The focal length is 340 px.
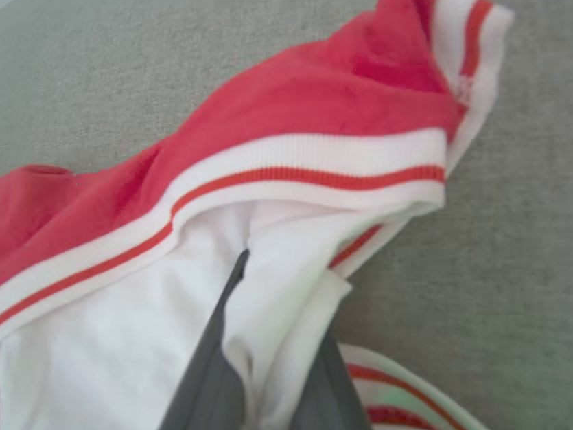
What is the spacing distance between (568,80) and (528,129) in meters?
0.018

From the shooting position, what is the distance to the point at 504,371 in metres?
0.089

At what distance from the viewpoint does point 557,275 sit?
88 mm

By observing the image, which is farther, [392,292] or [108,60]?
[108,60]

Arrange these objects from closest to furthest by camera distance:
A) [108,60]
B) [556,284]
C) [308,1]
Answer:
[556,284] < [308,1] < [108,60]

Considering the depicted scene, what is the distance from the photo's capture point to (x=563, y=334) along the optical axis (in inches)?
3.37

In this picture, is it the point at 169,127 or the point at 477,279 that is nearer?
the point at 477,279

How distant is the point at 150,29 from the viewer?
0.590ft

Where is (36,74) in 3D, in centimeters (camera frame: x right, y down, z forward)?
(-18.6, -10.4, 23.7)

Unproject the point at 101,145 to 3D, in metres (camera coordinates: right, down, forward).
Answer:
(-0.097, -0.036, 0.172)

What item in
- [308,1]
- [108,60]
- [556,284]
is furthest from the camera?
[108,60]

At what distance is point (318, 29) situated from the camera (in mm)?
131

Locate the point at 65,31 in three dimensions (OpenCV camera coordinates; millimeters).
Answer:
(-162, -135, 234)

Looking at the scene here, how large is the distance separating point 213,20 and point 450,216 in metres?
0.137

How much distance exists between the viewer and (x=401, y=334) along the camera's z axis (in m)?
0.099

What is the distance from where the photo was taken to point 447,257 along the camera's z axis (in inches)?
3.87

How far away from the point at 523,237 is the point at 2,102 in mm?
346

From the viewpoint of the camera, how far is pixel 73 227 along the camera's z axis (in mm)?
121

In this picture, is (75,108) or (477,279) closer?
(477,279)

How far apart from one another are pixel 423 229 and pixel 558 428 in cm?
5.8

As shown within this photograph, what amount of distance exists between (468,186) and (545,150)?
2.2 centimetres

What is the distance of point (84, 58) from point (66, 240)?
15.0cm

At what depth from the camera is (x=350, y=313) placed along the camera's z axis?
0.105 m
